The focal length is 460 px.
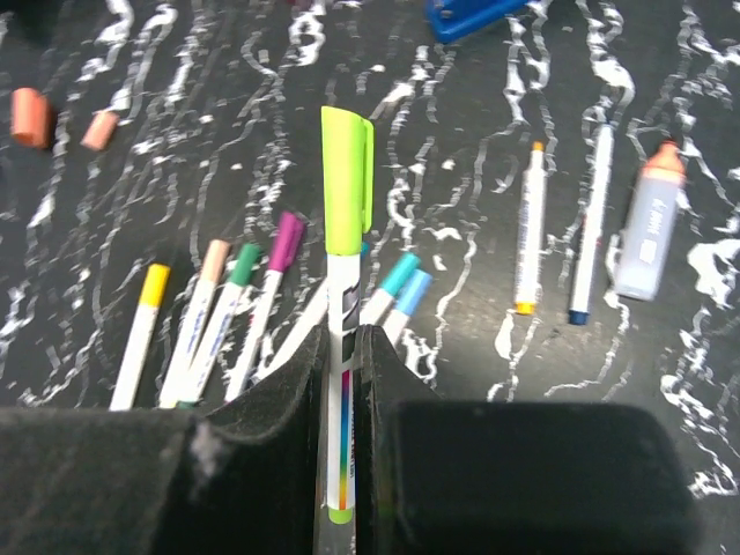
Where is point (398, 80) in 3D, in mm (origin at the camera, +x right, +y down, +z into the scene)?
(20, -144, 323)

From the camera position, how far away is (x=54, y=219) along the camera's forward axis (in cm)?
36.0

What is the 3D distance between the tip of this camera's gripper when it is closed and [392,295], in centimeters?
14.9

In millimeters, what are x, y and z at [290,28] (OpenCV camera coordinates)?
(-61, -193, 344)

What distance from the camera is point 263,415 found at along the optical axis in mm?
75

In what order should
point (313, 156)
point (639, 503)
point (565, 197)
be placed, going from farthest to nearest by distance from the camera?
point (313, 156) > point (565, 197) > point (639, 503)

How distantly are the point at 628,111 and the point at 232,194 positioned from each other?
10.86 inches

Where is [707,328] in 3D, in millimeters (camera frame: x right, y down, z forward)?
(200, 28, 268)

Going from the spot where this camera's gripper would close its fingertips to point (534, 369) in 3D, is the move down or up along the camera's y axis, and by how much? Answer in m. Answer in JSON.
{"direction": "down", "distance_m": 0.038}

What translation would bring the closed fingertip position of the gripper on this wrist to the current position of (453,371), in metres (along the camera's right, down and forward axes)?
(0.061, 0.041, 0.142)

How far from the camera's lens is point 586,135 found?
0.967ft

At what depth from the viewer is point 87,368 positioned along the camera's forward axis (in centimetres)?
33.8

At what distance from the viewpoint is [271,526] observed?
0.058 meters

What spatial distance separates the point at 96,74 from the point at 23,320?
8.17 inches

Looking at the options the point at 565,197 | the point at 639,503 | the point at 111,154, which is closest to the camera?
the point at 639,503

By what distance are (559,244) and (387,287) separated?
0.112 metres

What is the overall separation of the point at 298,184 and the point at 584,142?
195 mm

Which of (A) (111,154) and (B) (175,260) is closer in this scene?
(B) (175,260)

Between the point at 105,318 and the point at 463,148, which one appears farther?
the point at 105,318

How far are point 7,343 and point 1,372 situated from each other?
22 mm

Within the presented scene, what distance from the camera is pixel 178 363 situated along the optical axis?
1.040ft

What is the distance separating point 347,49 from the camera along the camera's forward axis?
1.094 feet

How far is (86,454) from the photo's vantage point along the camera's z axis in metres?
0.032

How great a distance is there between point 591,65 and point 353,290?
0.873 feet

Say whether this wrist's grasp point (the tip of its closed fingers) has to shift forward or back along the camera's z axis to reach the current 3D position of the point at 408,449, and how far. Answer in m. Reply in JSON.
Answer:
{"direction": "back", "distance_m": 0.113}

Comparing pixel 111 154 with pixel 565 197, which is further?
pixel 111 154

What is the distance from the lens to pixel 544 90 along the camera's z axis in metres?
0.304
